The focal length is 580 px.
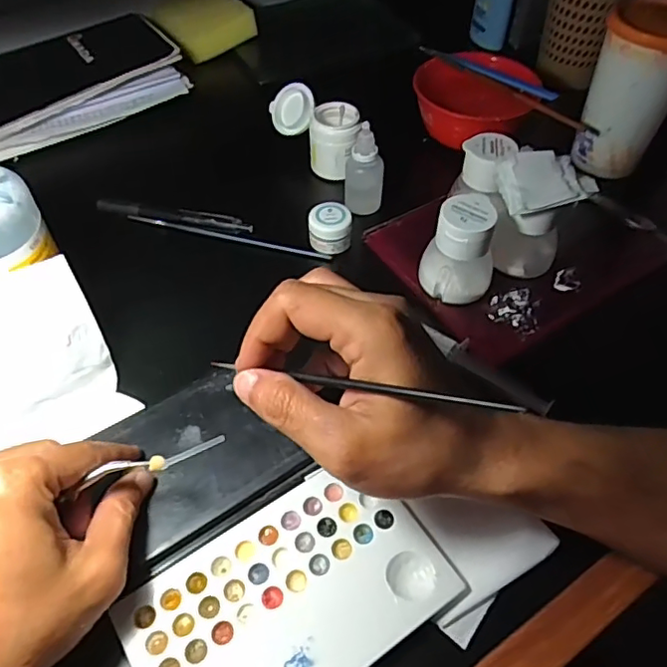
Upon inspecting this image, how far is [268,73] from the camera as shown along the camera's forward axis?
0.658 meters

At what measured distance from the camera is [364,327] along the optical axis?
246 mm

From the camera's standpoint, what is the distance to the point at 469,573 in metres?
0.299

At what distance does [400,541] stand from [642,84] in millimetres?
374

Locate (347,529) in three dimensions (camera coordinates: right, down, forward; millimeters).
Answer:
(8, 104, 310)

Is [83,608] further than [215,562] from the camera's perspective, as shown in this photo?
No

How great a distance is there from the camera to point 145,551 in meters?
0.304

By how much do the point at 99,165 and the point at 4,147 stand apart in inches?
3.07

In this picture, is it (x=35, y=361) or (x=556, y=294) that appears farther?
(x=556, y=294)

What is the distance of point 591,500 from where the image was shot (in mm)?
262

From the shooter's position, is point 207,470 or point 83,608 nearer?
point 83,608

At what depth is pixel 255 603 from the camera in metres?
0.288

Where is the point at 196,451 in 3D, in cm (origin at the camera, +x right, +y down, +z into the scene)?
(-7.8, 6.7, 33.3)

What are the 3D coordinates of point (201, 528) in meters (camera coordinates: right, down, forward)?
(-0.070, 0.103, 0.308)

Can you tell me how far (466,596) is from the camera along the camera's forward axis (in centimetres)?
29.5

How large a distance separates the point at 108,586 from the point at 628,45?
0.477 metres

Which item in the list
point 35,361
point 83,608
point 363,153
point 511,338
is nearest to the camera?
point 83,608

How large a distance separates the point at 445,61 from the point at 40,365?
0.418 metres

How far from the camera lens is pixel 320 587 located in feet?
0.958

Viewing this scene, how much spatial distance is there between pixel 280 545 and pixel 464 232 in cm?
21.5

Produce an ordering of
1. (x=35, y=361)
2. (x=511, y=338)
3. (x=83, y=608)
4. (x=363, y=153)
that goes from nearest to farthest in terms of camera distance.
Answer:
(x=83, y=608) → (x=35, y=361) → (x=511, y=338) → (x=363, y=153)

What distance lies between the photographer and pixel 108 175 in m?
0.561

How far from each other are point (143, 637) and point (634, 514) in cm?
23.6
